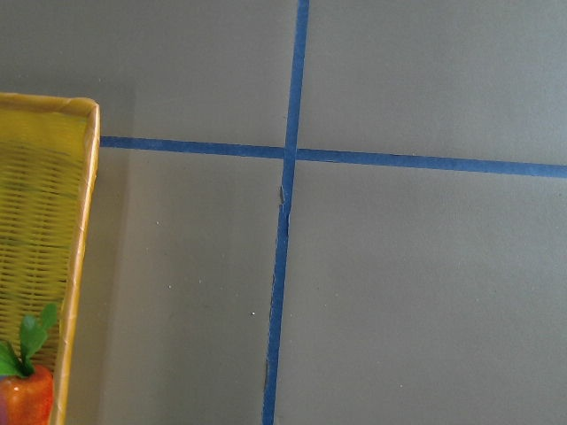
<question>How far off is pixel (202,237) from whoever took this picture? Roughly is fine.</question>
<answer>About 36 cm.</answer>
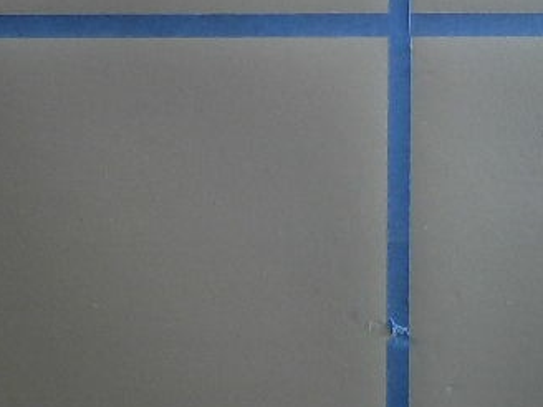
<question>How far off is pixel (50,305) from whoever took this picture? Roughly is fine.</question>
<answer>About 33 cm.</answer>
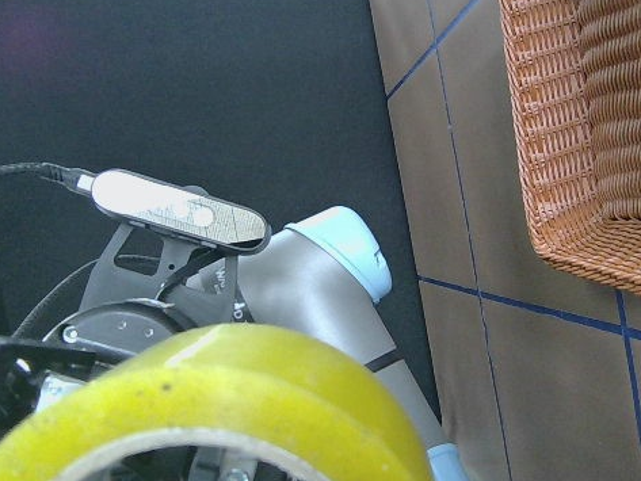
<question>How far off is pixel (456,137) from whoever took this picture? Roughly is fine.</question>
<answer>About 95 cm.</answer>
